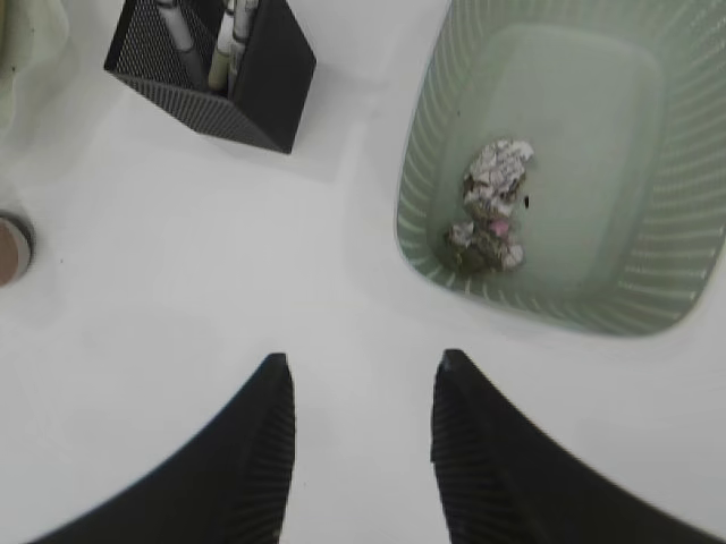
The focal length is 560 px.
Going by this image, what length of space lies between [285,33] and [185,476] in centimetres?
28.2

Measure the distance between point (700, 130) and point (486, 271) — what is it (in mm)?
141

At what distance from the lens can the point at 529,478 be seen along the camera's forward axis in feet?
0.24

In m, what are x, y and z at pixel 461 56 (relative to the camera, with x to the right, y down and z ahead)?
(0.057, -0.115, 0.331)

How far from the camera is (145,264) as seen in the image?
0.39 m

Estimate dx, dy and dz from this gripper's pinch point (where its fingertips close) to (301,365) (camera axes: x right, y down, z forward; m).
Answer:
(-0.041, 0.050, 0.245)

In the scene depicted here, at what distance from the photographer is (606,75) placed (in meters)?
0.35

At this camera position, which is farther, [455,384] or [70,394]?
[70,394]

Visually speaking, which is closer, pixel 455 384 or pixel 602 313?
pixel 455 384

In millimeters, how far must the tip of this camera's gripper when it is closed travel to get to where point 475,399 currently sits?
34

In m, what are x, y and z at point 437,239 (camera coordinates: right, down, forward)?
(0.046, -0.007, 0.357)

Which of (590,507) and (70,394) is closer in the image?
(590,507)

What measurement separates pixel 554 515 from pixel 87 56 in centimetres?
44.4

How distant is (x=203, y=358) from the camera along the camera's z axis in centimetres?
37.4

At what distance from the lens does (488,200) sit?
339 millimetres

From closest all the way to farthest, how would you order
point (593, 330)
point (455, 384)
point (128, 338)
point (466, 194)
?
1. point (455, 384)
2. point (593, 330)
3. point (466, 194)
4. point (128, 338)

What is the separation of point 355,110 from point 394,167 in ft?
0.16

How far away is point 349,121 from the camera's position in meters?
0.38

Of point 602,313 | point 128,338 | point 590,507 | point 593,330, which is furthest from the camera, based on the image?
point 128,338

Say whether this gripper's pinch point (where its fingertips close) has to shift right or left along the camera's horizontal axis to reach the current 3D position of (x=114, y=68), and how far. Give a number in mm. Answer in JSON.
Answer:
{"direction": "left", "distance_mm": 128}

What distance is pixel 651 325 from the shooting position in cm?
26.6

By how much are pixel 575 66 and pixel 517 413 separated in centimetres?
32.3

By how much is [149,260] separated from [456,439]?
1.098 feet

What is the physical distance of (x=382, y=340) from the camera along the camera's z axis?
360mm

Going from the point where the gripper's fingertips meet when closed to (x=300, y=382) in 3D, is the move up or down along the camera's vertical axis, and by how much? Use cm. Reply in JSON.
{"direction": "down", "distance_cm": 6.1}

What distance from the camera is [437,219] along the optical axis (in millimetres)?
358

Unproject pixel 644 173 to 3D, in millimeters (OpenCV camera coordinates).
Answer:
(171, -47, 344)
